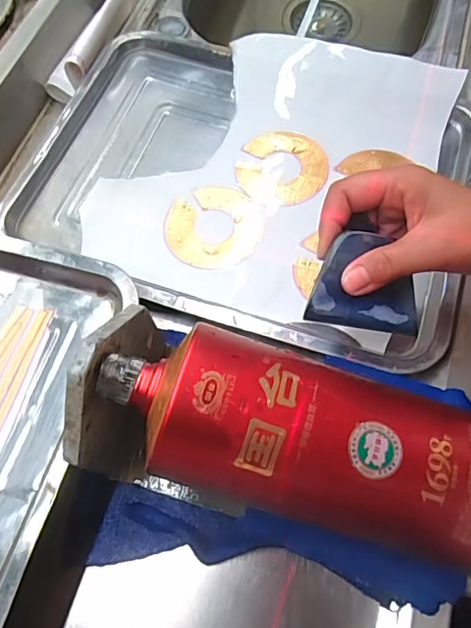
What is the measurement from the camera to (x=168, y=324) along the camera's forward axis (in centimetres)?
41.2

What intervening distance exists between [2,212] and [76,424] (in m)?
0.25

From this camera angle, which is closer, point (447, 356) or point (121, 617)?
point (121, 617)

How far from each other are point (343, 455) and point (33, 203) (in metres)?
0.36

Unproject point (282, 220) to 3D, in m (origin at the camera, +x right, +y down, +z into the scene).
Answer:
(0.041, -0.082, 0.432)

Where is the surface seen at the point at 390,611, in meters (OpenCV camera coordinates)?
(0.096, 0.184, 0.314)

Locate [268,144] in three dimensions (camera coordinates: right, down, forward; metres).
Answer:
(0.031, -0.160, 0.464)

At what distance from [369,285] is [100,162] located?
29.5 cm

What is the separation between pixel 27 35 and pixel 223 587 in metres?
0.54

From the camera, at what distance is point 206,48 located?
1.667ft

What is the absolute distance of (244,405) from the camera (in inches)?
9.22

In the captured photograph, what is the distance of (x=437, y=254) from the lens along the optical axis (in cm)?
28.4

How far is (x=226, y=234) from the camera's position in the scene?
16.75 inches

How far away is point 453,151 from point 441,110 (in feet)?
0.15

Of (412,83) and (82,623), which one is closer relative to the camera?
(82,623)

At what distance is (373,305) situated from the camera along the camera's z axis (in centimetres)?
31.0

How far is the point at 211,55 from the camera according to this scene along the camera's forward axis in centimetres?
50.5

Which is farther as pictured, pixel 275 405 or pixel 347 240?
pixel 347 240

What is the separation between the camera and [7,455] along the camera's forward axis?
0.32 meters

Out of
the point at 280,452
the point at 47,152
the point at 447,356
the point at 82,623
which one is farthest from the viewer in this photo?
the point at 47,152

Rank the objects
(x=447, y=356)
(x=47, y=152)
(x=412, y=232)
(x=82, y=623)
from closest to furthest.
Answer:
1. (x=412, y=232)
2. (x=82, y=623)
3. (x=447, y=356)
4. (x=47, y=152)

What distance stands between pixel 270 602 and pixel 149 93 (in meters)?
0.46

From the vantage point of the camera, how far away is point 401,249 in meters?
0.29
